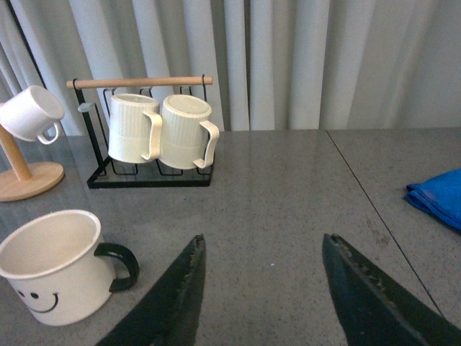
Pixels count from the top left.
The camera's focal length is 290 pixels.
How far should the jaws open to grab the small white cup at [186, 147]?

around 8.9 centimetres

